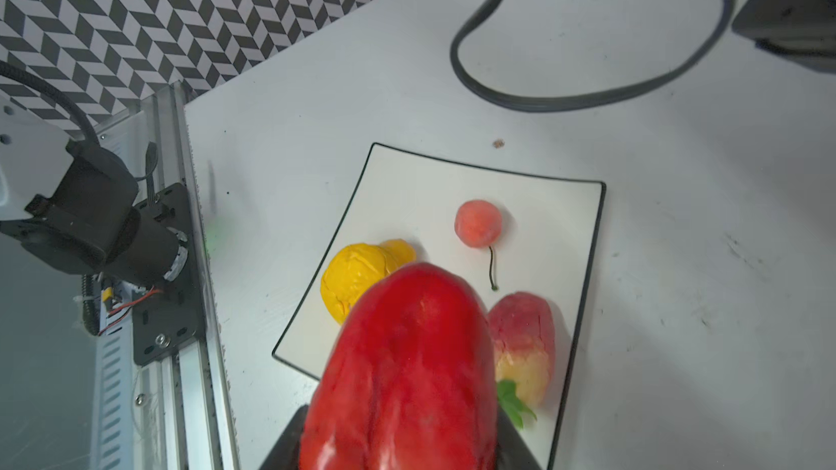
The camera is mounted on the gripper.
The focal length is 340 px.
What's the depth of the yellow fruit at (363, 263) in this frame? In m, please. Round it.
0.24 meters
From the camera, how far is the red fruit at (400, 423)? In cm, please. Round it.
7 centimeters
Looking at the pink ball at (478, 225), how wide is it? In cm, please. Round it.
4 centimeters
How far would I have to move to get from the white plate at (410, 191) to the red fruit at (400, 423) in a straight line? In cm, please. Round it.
28 centimeters
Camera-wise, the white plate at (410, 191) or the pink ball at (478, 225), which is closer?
the pink ball
